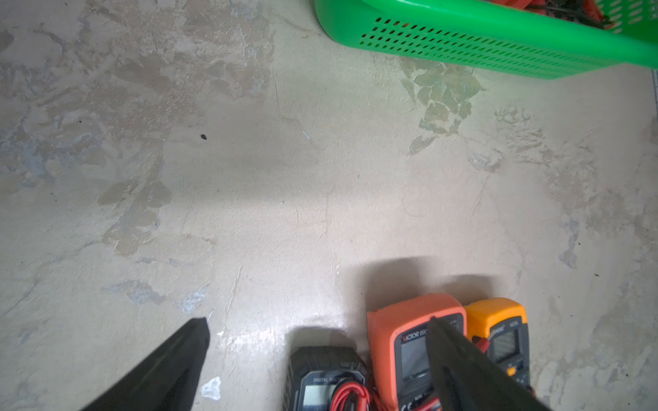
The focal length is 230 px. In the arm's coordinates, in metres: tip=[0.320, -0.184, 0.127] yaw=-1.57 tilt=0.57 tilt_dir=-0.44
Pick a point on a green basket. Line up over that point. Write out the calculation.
Green basket: pixel (476, 33)
Spot straight below the gripper: (288, 268)
Gap right in the picture: about 0.112 m
Gap up in the picture: about 0.154 m
Picture right, in the arm's axes = (cos(yaw), sin(yaw)) = (cos(-1.57), sin(-1.57)) = (0.001, -1.000)
Picture up, in the arm's axes = (-sin(yaw), cos(yaw)) = (1.000, 0.001)
Move = gap right * picture right + gap up * picture up = 0.112 * (0.001, -1.000) + 0.154 * (1.000, 0.001) = (0.154, -0.112) m
Goal = tip + move = (0.320, -0.184) + (0.154, -0.112) = (0.474, -0.296) m
Distance to move = sqrt(0.154^2 + (-0.112)^2) = 0.190 m
Lined up before the move (within 0.02 m)? 0.190 >= 0.02, so no
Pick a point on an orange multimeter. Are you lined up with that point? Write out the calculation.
Orange multimeter: pixel (398, 323)
Spot straight below the gripper: (288, 268)
Gap right in the picture: about 0.078 m
Gap up in the picture: about -0.033 m
Picture right, in the arm's axes = (cos(yaw), sin(yaw)) = (cos(-1.57), sin(-1.57)) = (0.001, -1.000)
Picture up, in the arm's axes = (-sin(yaw), cos(yaw)) = (1.000, 0.001)
Move = gap right * picture right + gap up * picture up = 0.078 * (0.001, -1.000) + (-0.033) * (1.000, 0.001) = (-0.033, -0.078) m
Goal = tip + move = (0.320, -0.184) + (-0.033, -0.078) = (0.287, -0.262) m
Distance to move = sqrt((-0.033)^2 + (-0.078)^2) = 0.085 m
Lined up (within 0.02 m)? 0.085 >= 0.02, so no
